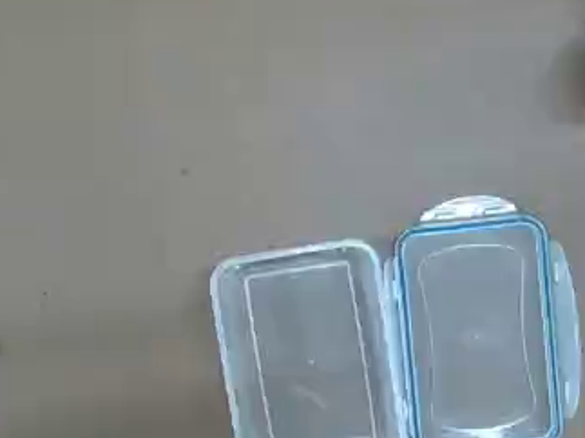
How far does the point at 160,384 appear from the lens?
0.591m

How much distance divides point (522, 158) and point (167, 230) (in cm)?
30.3

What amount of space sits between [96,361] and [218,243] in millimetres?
143

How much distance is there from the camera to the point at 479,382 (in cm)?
58.6

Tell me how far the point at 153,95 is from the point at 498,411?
0.395m

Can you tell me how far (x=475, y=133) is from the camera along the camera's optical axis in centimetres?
58.3

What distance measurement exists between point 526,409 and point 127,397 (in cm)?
34.0

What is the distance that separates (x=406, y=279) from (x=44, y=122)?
32.6 cm

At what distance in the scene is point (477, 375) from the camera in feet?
1.921

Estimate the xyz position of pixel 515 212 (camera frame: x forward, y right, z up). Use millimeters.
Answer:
(578, 186, 5)

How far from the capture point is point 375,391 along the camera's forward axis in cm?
58.7

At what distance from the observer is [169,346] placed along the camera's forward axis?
1.938 feet

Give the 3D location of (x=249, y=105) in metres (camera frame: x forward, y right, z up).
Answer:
(0.587, -0.035, 0.093)

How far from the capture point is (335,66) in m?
0.585

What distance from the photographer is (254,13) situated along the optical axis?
1.923ft

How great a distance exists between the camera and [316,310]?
0.588 metres

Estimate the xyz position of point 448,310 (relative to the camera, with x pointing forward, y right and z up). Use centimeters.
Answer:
(58.5, 13.2, -7.8)

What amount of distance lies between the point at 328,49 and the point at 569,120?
0.689 feet
